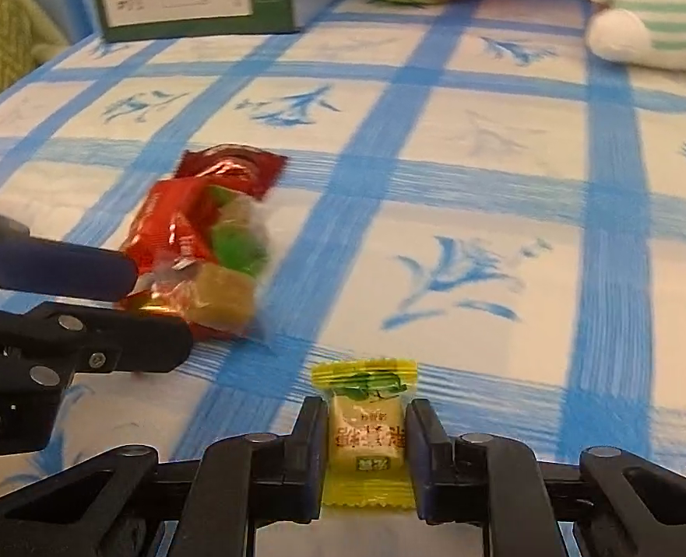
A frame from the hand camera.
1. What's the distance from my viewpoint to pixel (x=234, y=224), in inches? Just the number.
8.8
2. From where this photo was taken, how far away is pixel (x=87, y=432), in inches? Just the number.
7.4
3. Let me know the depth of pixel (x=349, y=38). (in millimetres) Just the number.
409
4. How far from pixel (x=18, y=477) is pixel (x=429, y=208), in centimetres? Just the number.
19.7
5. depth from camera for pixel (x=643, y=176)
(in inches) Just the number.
9.8
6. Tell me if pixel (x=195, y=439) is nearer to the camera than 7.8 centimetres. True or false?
false
